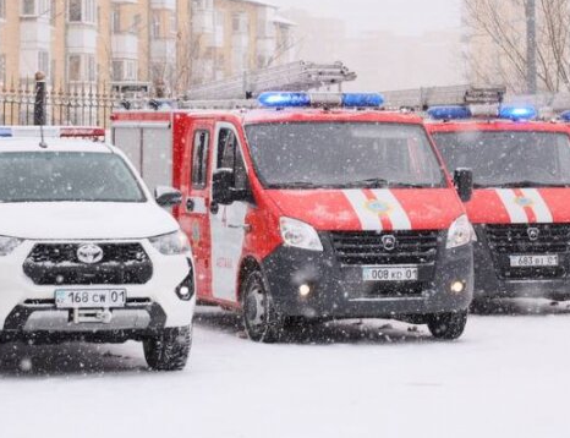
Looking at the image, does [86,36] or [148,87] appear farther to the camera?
[86,36]

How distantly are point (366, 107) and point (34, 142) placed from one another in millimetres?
3520

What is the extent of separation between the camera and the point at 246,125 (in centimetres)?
1579

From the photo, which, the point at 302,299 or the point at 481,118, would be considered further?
the point at 481,118

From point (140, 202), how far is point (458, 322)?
336 cm

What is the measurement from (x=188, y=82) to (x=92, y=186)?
43.5 meters

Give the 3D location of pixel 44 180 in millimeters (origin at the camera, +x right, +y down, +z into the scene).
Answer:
(-1864, -299, 13632)

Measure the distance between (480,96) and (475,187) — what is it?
192 cm

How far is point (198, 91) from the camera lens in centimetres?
2180

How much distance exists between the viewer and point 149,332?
1264 cm

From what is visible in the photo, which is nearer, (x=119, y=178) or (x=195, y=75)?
(x=119, y=178)

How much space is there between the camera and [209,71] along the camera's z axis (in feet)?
254

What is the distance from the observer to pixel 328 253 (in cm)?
1460

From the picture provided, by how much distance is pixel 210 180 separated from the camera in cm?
1633

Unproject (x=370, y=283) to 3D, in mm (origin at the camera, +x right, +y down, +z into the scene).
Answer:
(708, 535, 14718)

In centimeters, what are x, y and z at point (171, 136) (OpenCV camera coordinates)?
(-114, -83, 1777)

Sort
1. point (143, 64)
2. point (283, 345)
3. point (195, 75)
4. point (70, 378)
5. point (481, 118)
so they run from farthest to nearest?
point (143, 64) > point (195, 75) > point (481, 118) > point (283, 345) > point (70, 378)

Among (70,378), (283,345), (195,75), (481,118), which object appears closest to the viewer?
(70,378)

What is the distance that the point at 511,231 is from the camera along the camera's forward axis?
688 inches

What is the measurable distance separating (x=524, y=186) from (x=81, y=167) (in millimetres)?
5812

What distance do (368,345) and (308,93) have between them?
8.48ft

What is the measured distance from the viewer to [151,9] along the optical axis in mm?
77894

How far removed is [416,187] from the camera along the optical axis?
15.5m
